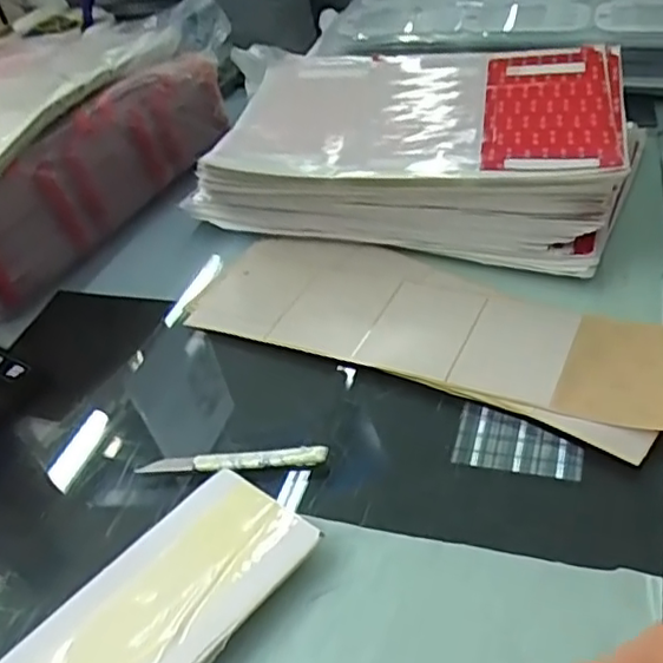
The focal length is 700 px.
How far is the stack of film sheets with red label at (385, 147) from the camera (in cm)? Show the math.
Edge pixels: (236, 121), (634, 176)
True size across the line of sight ≈ 34.5 cm
Apparent size = √((634 − 236)² + (176 − 121)²) = 402 px
Distance from the camera = focal length × true size / apparent size = 700 × 34.5 / 402 = 60.1 cm
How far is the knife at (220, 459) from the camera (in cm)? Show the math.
Edge pixels: (145, 465), (328, 455)
True size across the line of sight ≈ 10.9 cm
Apparent size = √((328 − 145)² + (465 − 455)²) = 183 px
Distance from the camera = focal length × true size / apparent size = 700 × 10.9 / 183 = 41.7 cm
